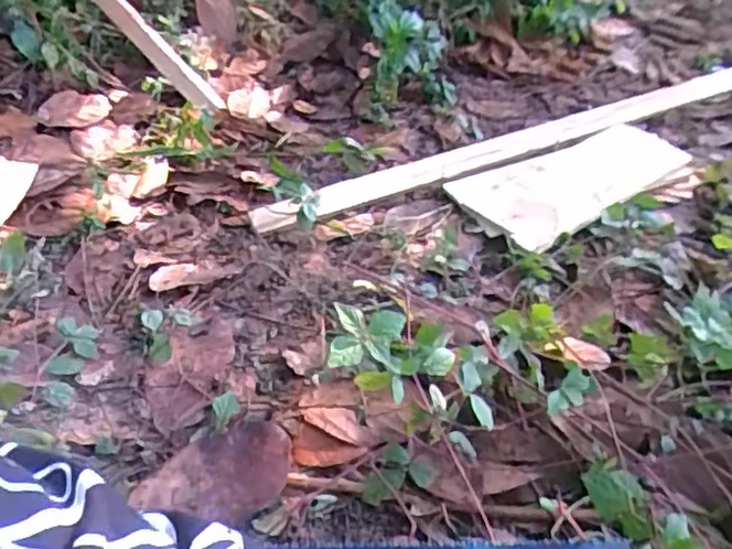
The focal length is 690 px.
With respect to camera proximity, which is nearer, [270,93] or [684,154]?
[684,154]

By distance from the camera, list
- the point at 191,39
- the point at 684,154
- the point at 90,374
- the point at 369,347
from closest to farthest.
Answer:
the point at 369,347 → the point at 90,374 → the point at 684,154 → the point at 191,39

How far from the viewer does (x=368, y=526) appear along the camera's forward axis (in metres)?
0.551

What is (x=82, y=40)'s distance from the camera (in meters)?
1.070

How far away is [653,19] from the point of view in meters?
1.432

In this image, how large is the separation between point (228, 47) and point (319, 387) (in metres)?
0.854

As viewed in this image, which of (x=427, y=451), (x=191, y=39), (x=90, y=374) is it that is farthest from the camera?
(x=191, y=39)

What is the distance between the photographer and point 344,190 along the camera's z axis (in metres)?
0.896

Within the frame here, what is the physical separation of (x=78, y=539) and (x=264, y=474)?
0.380 metres

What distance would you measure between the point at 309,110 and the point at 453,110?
9.19 inches

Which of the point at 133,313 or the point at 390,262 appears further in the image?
the point at 390,262

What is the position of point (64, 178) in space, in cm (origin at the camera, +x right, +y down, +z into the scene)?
(-40.4, -12.9, 92.5)

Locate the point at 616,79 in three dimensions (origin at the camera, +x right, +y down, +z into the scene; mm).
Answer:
(427, -332, 1175)

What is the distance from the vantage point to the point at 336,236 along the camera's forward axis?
2.794 ft

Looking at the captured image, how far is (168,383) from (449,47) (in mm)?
819

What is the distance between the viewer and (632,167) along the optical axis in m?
0.926

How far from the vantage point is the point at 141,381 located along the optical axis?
66.5cm

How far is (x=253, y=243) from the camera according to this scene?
2.733 ft

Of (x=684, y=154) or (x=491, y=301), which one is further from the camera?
(x=684, y=154)

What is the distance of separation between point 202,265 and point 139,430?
0.232 m

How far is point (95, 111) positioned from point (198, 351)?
0.534 metres

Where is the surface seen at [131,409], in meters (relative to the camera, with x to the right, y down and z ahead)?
(-0.217, 0.125, 0.640)

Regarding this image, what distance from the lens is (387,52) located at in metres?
1.143
